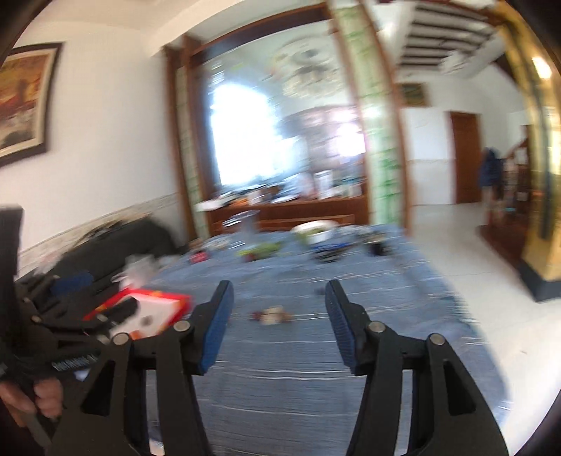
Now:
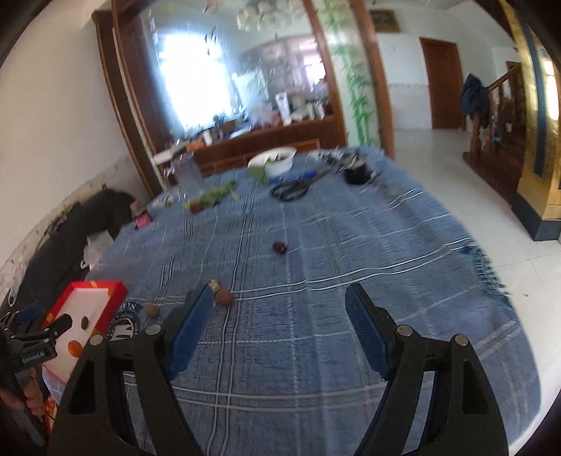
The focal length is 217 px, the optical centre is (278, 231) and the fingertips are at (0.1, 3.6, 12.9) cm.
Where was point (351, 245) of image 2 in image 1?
[370, 294]
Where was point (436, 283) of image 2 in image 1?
[423, 315]
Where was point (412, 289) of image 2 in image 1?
[407, 318]
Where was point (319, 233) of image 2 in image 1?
[349, 286]
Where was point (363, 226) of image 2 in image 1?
[379, 283]
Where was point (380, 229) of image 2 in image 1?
[391, 285]
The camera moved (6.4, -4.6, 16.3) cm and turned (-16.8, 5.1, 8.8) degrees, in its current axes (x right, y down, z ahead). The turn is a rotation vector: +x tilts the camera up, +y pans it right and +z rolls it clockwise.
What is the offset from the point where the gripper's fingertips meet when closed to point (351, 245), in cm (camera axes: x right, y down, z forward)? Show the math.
Same point in image 1: (370, 294)
Lens distortion: too large to triangulate
Depth ≈ 31.6 cm
Right of the camera ≈ 11.1 cm
Down from the camera ≈ 2.1 cm
From the fingertips = (right, down, depth) - fingertips = (11.1, 2.1, 31.6) - (0.1, 3.6, 12.9) = (11.0, -1.5, 18.7) cm
Is that point where the fingertips would close? no
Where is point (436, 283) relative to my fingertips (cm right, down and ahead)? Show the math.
Same point in image 1: (423, 315)
Lens distortion: too large to triangulate
Depth ≈ 21.0 cm
Right of the camera ≈ 19.6 cm
Down from the camera ≈ 6.4 cm
From the fingertips = (right, down, depth) - fingertips = (19.6, 6.4, 21.0) - (0.1, 3.6, 12.9) = (19.5, 2.8, 8.1) cm
Is that point where the fingertips would close? no
